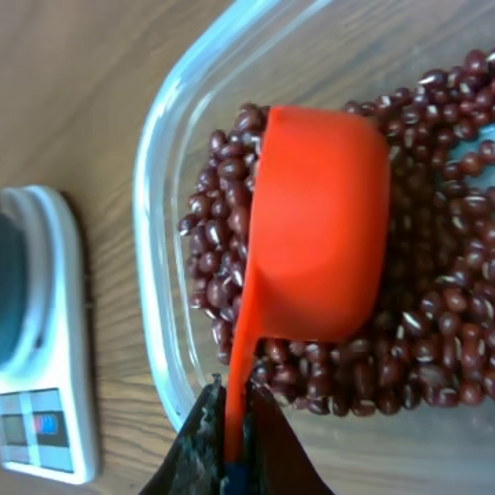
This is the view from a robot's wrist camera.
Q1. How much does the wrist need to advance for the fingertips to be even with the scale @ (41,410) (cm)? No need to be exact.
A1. 17

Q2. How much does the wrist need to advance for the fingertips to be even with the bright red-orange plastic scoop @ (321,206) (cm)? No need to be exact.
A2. 2

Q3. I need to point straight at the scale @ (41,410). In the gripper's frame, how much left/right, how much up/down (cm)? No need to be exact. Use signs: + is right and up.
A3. [-15, -17]

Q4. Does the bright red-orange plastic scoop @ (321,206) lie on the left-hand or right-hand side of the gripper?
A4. right

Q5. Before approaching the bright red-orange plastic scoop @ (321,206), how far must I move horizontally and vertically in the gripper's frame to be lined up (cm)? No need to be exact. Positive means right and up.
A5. [2, 4]

